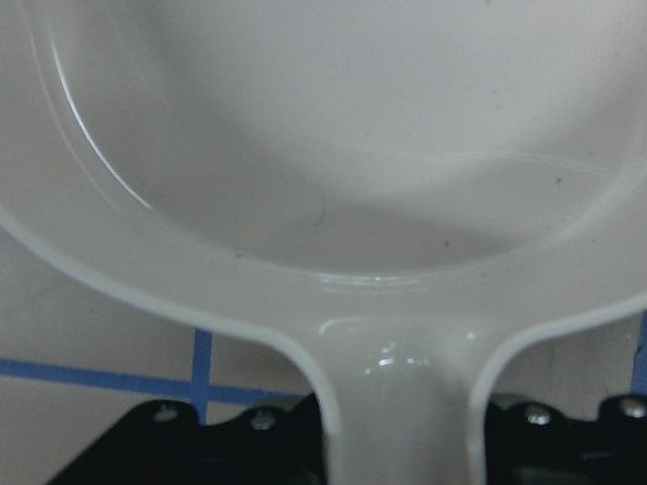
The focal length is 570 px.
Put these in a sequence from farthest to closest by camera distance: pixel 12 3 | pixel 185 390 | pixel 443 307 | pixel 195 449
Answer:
pixel 185 390, pixel 12 3, pixel 443 307, pixel 195 449

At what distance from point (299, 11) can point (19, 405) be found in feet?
0.913

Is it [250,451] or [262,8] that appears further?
[262,8]

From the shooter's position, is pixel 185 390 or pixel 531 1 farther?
pixel 185 390

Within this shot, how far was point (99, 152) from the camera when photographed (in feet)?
0.582

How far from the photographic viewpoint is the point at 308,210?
0.178 meters

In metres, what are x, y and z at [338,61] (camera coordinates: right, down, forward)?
(0.005, -0.056, 0.177)

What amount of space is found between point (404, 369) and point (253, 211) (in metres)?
0.075

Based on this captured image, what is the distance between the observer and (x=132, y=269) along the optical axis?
150mm

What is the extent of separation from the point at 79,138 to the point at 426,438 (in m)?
0.133

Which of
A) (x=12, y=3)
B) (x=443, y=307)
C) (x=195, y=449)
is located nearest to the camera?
(x=195, y=449)

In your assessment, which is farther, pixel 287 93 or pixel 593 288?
pixel 287 93

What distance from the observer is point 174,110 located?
0.600 feet

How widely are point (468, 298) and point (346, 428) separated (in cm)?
5.2

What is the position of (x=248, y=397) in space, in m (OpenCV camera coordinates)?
(-0.040, 0.083, 0.303)

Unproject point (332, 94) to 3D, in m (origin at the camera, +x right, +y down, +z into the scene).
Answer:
(0.003, -0.046, 0.179)

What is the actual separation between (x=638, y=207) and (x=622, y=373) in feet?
0.576

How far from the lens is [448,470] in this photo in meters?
0.112

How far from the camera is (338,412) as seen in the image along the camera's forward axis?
0.382 ft

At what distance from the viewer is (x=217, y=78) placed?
0.182 metres

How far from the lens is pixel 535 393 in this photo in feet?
0.997

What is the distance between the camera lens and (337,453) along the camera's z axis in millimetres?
112
